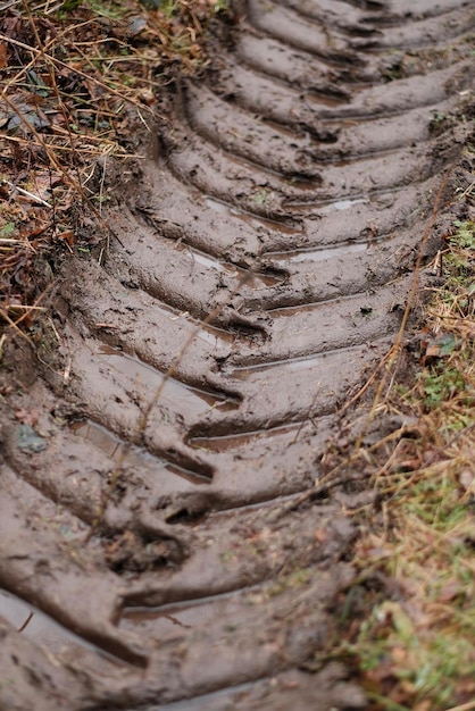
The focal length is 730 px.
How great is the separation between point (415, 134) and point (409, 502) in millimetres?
2759

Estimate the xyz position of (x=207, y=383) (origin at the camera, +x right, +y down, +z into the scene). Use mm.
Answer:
(-147, 136, 3570)

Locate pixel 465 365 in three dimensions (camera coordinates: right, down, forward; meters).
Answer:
(1.09, 0.05, 3.51)

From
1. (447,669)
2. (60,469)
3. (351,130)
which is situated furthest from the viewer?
(351,130)

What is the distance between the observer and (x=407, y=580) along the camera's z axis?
2.74 metres

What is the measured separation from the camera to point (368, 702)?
8.11 ft

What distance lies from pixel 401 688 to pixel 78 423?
1793mm

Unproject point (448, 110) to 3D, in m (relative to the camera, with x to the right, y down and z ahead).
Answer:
(1.41, -1.64, 4.90)

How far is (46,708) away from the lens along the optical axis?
98.4 inches

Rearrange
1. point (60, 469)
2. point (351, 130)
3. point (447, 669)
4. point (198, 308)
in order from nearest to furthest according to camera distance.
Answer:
point (447, 669) → point (60, 469) → point (198, 308) → point (351, 130)

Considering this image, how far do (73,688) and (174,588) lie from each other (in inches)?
20.1

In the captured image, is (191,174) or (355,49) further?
(355,49)

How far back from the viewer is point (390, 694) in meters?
2.46

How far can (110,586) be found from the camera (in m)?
2.82

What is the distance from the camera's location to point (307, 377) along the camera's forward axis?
358 centimetres

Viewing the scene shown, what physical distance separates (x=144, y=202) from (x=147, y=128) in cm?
49

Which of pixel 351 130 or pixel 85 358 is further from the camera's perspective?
pixel 351 130

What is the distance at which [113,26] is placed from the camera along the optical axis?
4734 mm

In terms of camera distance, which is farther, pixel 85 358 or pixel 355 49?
pixel 355 49

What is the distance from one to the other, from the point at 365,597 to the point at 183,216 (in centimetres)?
243

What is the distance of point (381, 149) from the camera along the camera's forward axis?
4.75 metres

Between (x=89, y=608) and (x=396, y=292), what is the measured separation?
7.39 feet

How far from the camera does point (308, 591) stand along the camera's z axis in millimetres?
2756
